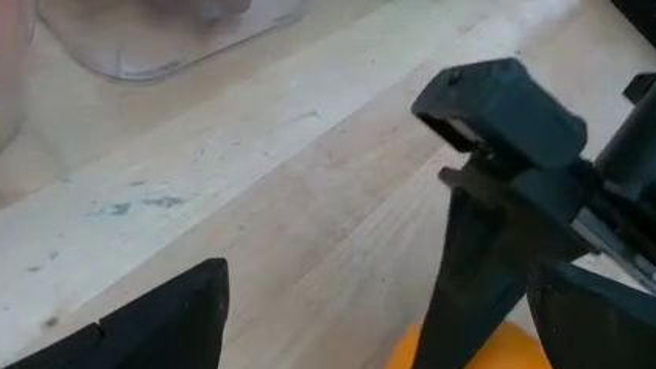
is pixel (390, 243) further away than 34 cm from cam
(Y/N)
N.
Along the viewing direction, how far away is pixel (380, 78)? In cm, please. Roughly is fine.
30 cm.
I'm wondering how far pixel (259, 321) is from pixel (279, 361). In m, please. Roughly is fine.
0.02 m.
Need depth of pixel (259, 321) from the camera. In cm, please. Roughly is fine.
21 cm.
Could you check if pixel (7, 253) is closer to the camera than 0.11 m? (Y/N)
N.
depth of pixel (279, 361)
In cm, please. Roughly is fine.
21 cm.
